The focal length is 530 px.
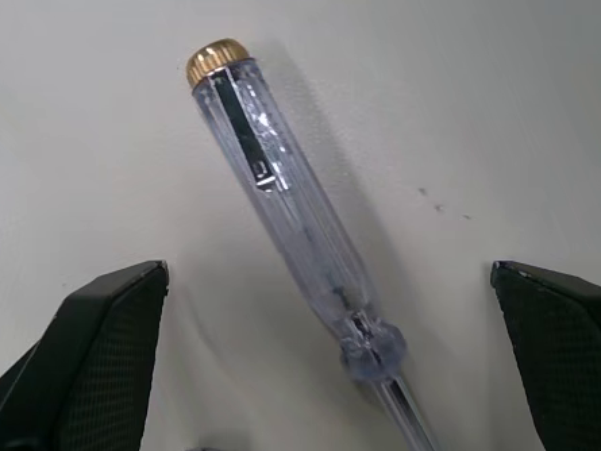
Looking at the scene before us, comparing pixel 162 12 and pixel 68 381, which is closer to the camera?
pixel 68 381

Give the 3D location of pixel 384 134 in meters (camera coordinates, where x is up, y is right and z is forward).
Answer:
(0.018, 0.016, 0.104)

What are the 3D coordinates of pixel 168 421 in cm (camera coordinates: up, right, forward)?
(-3.8, -2.6, 10.0)

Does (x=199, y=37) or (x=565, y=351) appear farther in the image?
(x=199, y=37)

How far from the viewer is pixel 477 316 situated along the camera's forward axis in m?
0.10

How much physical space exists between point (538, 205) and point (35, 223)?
100 millimetres

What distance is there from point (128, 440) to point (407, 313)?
5.5 centimetres

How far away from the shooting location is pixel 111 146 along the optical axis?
0.340ft

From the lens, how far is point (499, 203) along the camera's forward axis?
0.337 feet

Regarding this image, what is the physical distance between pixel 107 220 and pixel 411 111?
0.212 feet

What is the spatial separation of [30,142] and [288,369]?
0.227 feet

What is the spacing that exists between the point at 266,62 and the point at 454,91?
3.8 centimetres

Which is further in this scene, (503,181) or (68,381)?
(503,181)

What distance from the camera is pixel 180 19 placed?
0.10 meters

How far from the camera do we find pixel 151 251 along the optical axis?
0.337 ft

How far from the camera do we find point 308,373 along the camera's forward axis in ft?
0.33

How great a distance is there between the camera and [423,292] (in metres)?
0.10

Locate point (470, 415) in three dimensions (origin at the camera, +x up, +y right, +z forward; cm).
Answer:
(-3.6, 3.2, 9.9)

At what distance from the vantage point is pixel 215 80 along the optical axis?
0.312 ft

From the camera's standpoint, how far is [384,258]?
0.335ft

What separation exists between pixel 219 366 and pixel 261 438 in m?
0.02
